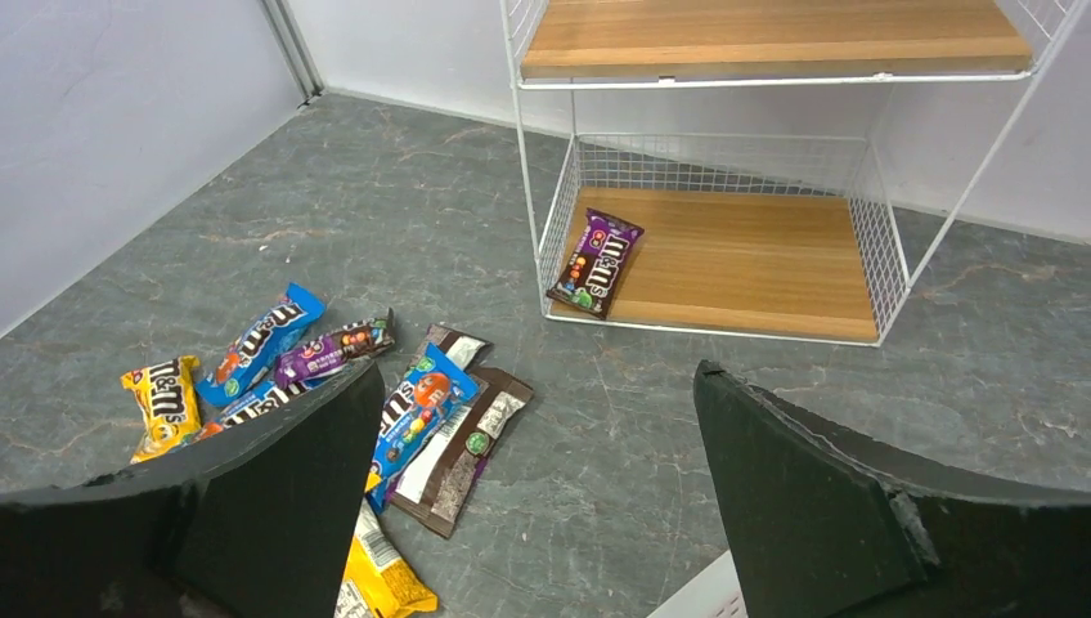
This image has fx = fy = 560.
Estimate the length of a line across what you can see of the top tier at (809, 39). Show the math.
Actual size: about 28.6 cm
Endpoints: (533, 39), (1022, 39)
Size in the image = 1022 - 533 = 489 px
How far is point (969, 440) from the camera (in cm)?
42.4
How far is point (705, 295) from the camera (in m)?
0.527
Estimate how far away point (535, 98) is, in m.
0.749
